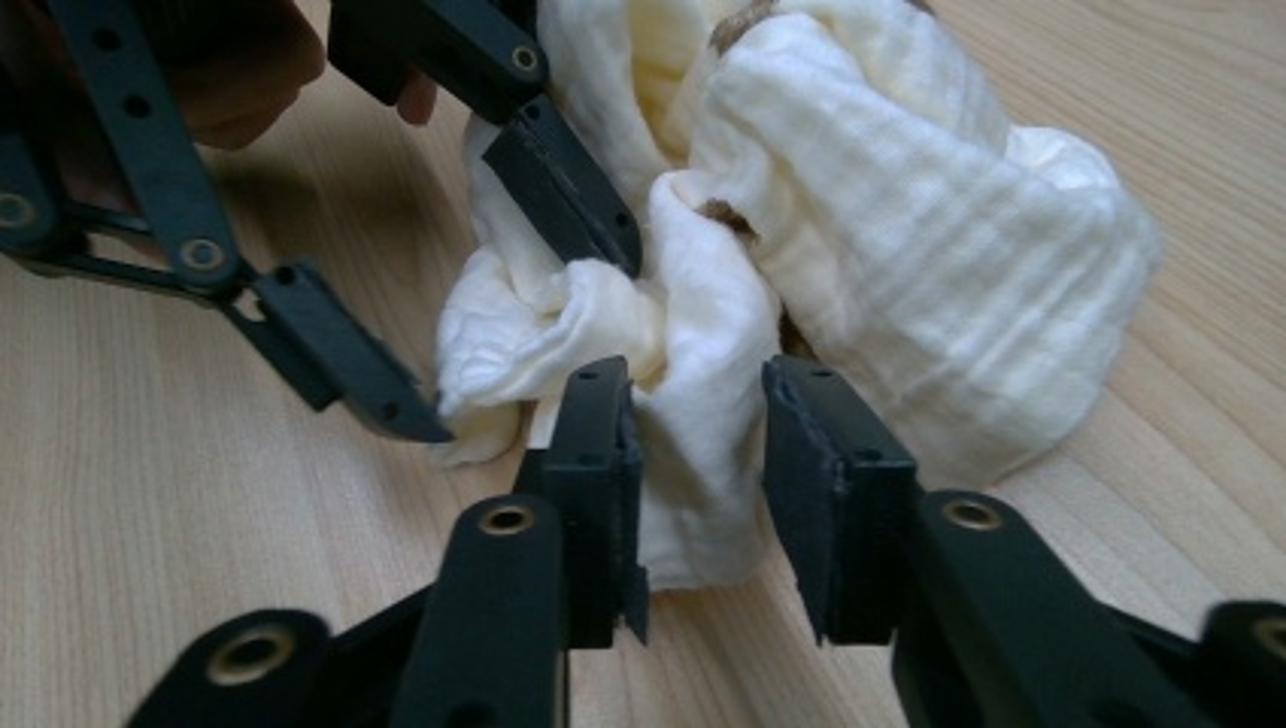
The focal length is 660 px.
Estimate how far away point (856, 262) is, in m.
0.110
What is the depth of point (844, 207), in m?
0.109
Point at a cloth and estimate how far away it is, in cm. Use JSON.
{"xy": [841, 189], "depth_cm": 10.9}
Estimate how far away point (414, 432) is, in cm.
12.0
